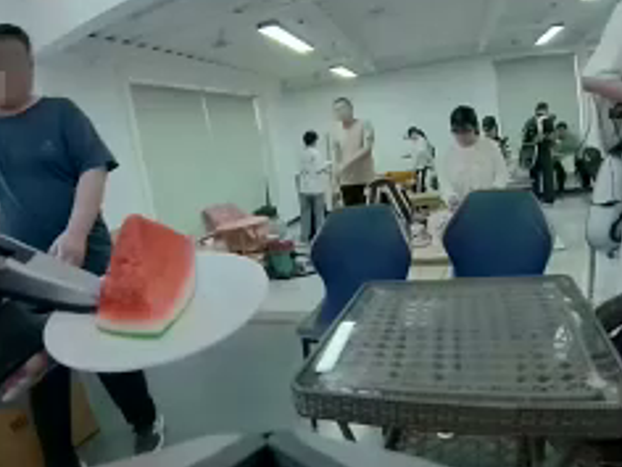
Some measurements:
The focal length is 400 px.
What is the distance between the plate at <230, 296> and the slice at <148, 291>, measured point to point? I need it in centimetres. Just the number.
5.4
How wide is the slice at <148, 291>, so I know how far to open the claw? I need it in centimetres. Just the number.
5.8
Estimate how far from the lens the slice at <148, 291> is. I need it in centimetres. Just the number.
25.4
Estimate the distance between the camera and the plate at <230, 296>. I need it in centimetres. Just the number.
26.6
